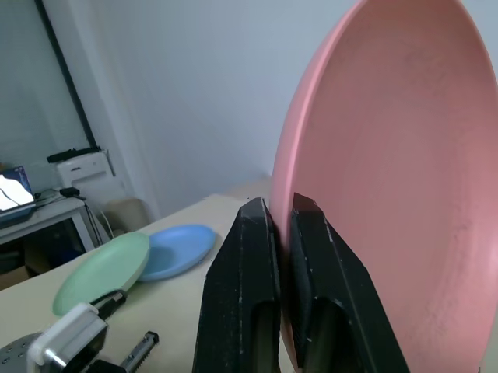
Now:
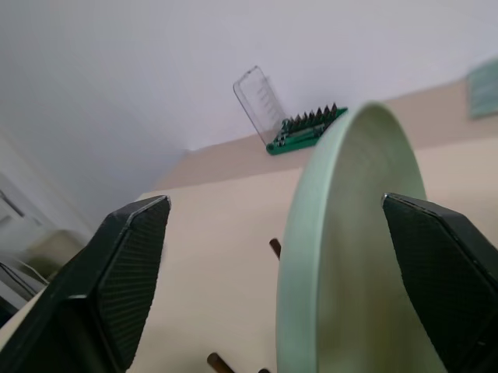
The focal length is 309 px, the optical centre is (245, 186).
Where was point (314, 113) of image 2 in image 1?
hidden
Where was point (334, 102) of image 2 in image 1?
hidden
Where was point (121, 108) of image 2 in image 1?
[225, 118]
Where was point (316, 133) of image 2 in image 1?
hidden
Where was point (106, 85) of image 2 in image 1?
[220, 97]
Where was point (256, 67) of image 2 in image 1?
hidden
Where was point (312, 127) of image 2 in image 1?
hidden
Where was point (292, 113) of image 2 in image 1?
hidden
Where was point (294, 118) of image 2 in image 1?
hidden
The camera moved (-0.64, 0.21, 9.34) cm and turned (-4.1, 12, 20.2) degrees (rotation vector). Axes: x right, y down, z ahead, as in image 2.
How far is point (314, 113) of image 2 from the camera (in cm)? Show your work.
Match in image 1: hidden, so can't triangulate
Depth: about 65.8 cm
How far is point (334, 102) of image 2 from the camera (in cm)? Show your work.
Match in image 1: hidden, so can't triangulate
Depth: about 61.9 cm
